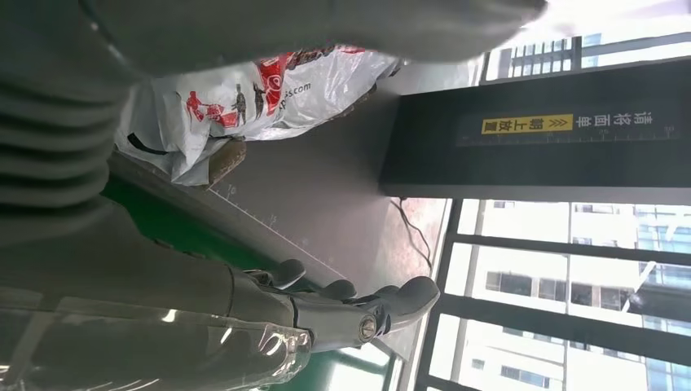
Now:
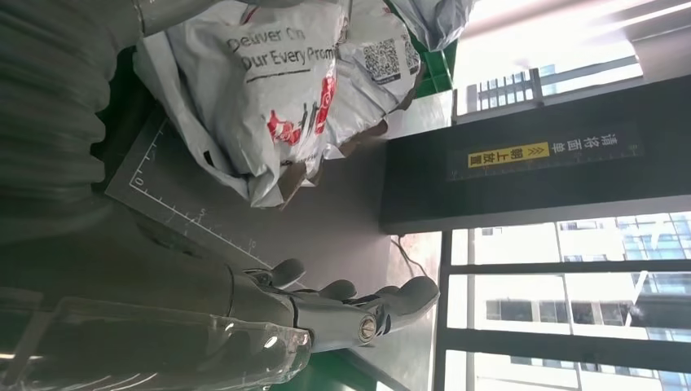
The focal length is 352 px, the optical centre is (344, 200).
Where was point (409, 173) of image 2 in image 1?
[418, 134]
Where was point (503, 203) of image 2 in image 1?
[512, 176]
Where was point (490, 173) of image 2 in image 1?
[504, 142]
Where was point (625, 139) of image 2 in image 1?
[661, 119]
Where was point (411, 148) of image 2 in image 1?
[424, 107]
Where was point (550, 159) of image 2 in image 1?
[572, 133]
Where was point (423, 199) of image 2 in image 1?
[428, 163]
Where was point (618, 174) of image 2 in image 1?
[644, 158]
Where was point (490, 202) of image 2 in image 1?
[498, 173]
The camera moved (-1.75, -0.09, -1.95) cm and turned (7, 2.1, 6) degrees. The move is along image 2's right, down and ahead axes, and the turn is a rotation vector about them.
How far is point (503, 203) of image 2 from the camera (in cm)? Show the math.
Match in image 1: (512, 176)
Lens distortion: small
Without the rotation = (512, 176) rotated by (-7, -2.1, -6) degrees = (495, 203)
Parallax in x = 495 - 503 = -8 px, too small to triangulate
Depth ≈ 40.1 cm
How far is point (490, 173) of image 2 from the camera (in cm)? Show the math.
Match in image 1: (504, 142)
Lens distortion: small
Without the rotation = (504, 142) rotated by (-7, -2.1, -6) degrees = (482, 171)
Parallax in x = 482 - 490 = -8 px, too small to triangulate
Depth ≈ 42.4 cm
